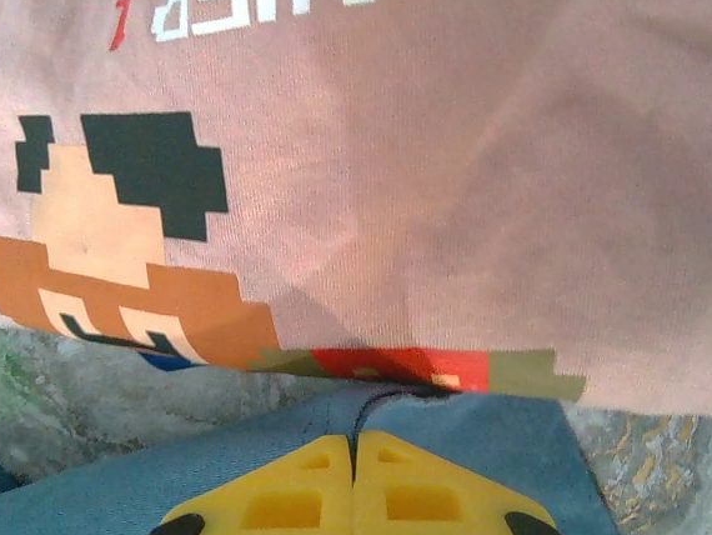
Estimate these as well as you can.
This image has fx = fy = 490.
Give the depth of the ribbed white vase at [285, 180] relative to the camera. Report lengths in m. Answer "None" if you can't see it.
None
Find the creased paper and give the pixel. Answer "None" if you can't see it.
None
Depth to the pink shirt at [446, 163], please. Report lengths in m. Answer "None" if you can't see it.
The pink shirt at [446, 163] has a depth from the camera of 0.092 metres.
